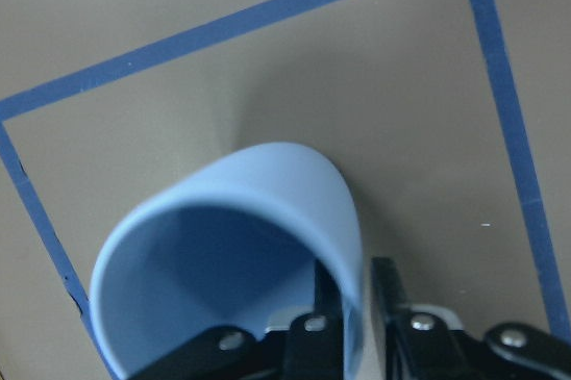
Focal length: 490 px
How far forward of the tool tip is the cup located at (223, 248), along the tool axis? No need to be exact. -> 2 inches
